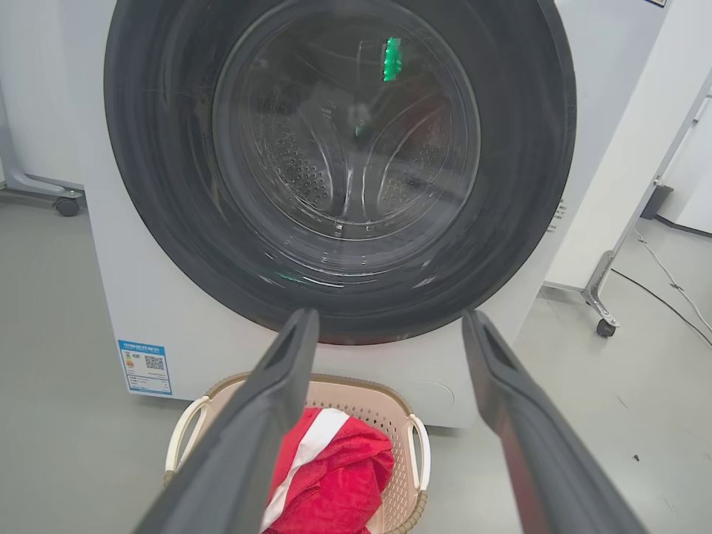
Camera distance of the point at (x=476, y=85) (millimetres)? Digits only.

362

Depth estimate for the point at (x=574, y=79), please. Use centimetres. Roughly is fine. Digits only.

33

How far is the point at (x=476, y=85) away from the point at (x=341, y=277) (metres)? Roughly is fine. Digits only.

0.26

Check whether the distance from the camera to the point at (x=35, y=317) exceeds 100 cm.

No.

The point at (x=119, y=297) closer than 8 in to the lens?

No.

